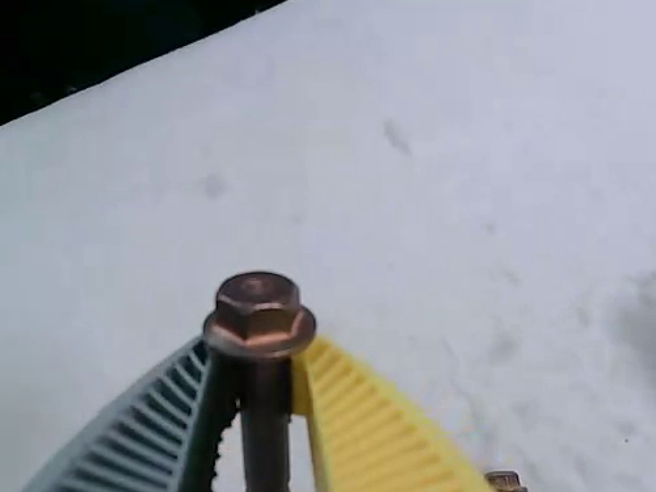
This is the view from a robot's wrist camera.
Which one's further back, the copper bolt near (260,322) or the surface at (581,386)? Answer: The surface at (581,386)
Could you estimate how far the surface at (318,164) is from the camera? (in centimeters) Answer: 39.4 centimeters
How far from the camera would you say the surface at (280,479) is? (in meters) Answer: 0.135 meters
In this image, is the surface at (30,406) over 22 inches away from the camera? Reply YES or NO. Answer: NO
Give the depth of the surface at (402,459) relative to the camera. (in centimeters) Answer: 9.3 centimeters
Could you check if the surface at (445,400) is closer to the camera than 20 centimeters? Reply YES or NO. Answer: NO
